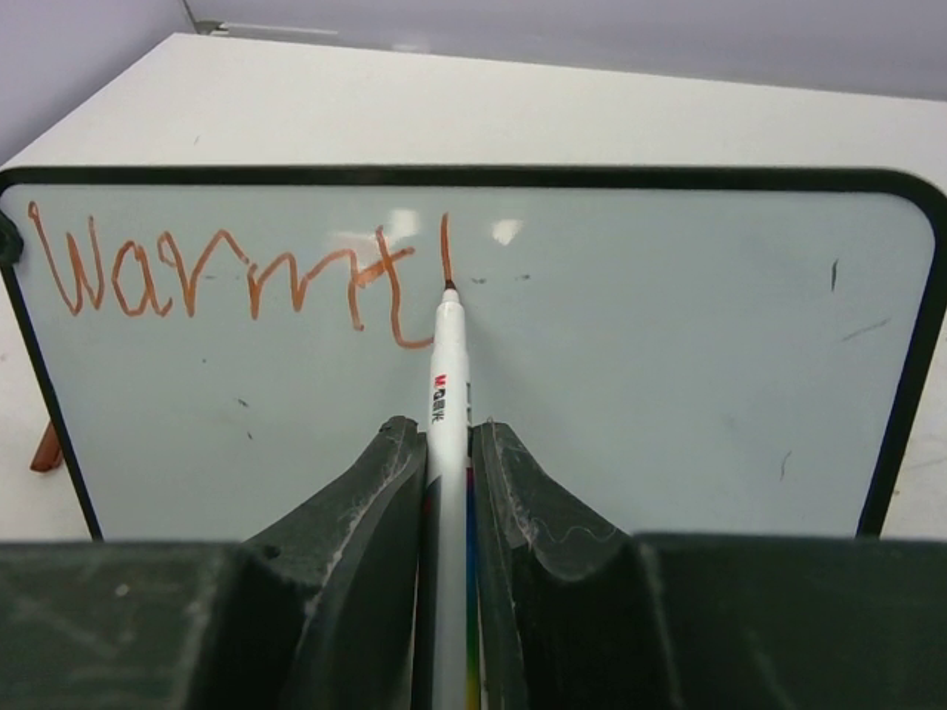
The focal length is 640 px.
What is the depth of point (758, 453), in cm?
20.3
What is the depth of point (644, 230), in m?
0.181
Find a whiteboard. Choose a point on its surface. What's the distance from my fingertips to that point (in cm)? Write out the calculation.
Where the fingertips would meet: at (447, 433), depth ≈ 14.9 cm
Whiteboard: at (708, 303), depth ≈ 18.6 cm
Forward = object depth - fingertip depth = 18.6 - 14.9 = 3.7 cm
Right of the fingertips ≈ 7.5 cm
Down from the fingertips ≈ -3.3 cm
Distance = √(forward² + right² + down²) = √(3.7² + 7.5² + (-3.3)²) = 9.0 cm
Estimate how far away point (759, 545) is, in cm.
3.2
